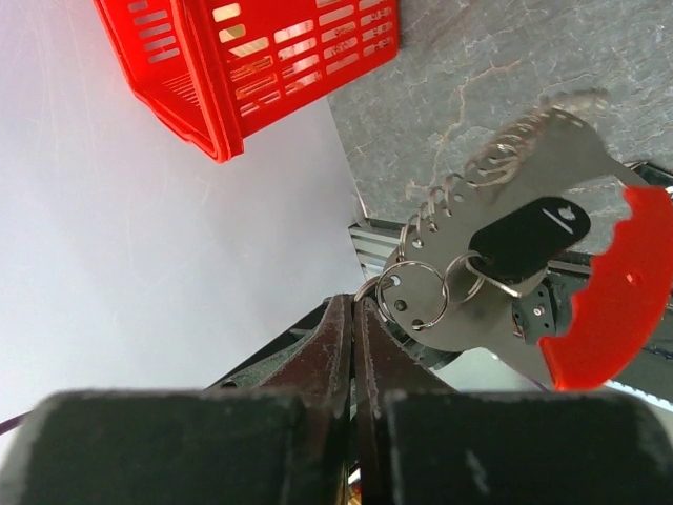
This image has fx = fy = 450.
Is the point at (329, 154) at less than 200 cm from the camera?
yes

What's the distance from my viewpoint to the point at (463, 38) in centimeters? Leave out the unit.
42.2

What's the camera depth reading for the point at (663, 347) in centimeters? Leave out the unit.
38.3

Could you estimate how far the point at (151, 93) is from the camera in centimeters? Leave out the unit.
57.3

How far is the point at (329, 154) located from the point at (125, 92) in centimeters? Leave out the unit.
31.4

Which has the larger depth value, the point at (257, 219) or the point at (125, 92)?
point at (257, 219)

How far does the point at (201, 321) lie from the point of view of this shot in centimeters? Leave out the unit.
71.5

